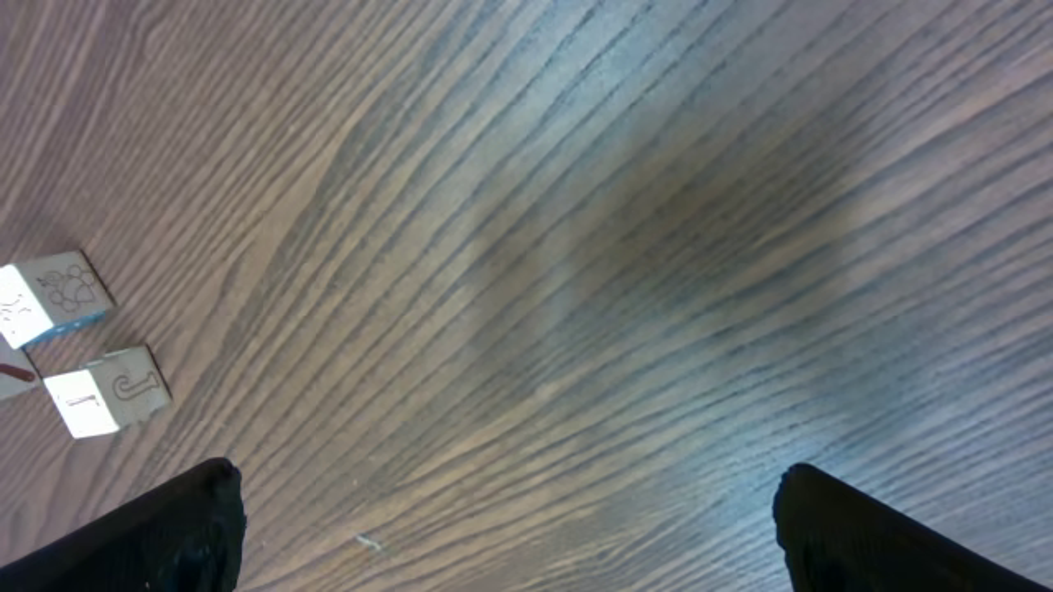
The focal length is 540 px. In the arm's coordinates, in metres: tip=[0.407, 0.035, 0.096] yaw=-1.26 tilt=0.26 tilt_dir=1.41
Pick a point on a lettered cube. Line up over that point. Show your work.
Lettered cube: at (107, 395)
Where the gripper would land: (590, 305)
Gap right in the picture ~ -0.208 m
Gap up in the picture ~ -0.052 m
Picture right, in the arm's axes = (cos(yaw), sin(yaw)) = (cos(-1.26), sin(-1.26)) = (0.306, -0.952)
Picture up, in the arm's axes = (-sin(yaw), cos(yaw)) = (0.952, 0.306)
Move = gap right * picture right + gap up * picture up = -0.208 * (0.306, -0.952) + (-0.052) * (0.952, 0.306) = (-0.113, 0.182) m
Target = tip + move = (0.407, 0.035) + (-0.113, 0.182) = (0.294, 0.217) m
Length of the move = sqrt((-0.113)**2 + 0.182**2) = 0.214 m
Lined up before the move (within 0.02 m)? 0.214 >= 0.02, so no
